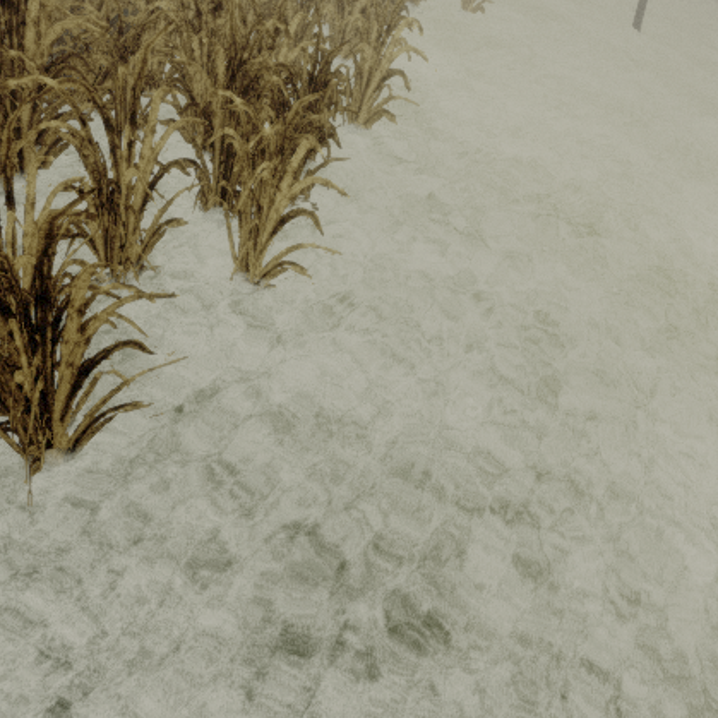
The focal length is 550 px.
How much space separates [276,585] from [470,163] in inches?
231

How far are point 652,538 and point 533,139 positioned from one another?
6.60m

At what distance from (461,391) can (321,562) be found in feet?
5.84

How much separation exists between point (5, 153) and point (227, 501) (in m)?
2.11

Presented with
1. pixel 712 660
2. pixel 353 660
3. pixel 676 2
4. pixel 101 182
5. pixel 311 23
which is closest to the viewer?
pixel 353 660

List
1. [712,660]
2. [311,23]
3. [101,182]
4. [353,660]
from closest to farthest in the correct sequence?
[353,660] → [101,182] → [712,660] → [311,23]

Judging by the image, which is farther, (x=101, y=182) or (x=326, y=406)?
(x=326, y=406)

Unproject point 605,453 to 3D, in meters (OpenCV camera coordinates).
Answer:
(2.10, 0.79, 4.50)

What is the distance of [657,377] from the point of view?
5.34 meters

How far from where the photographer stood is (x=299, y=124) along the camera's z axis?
4195mm

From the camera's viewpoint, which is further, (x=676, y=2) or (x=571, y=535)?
(x=676, y=2)

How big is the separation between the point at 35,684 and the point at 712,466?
5016 mm

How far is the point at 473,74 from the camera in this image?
949cm

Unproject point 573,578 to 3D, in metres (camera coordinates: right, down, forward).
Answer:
(1.47, 1.47, 3.73)

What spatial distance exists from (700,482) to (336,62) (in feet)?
22.7

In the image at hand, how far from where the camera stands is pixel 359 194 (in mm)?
5905

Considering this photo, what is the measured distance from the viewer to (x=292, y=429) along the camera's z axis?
3.90 meters

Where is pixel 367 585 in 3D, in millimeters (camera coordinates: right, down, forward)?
(77, 1292, 3380)

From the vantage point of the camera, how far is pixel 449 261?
18.4ft

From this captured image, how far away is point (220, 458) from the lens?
3.64m

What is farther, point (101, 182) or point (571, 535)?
point (571, 535)

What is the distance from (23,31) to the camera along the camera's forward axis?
12.5 ft

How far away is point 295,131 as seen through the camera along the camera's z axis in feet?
13.9
